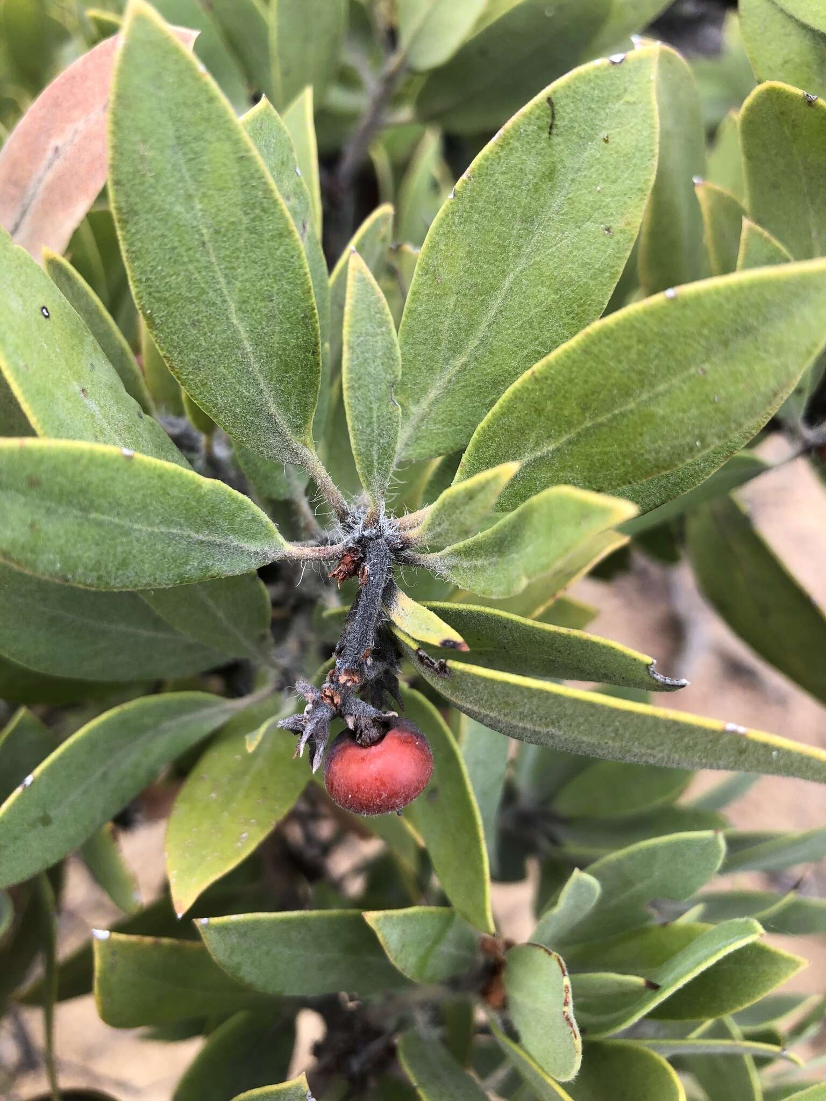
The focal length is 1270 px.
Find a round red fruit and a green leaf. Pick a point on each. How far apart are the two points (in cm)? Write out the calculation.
Round red fruit: at (378, 770), depth ~ 11.0 cm
Green leaf: at (525, 242), depth ~ 11.7 cm
Offset in the image plane ~ 4.9 cm
Depth offset = 11.7 - 11.0 = 0.7 cm
Straight-line distance = sqrt(offset in the image plane**2 + depth offset**2) = sqrt(4.9**2 + 0.7**2) = 4.9 cm
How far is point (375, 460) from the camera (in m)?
0.122
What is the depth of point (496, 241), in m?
0.117
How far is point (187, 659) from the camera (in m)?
0.155
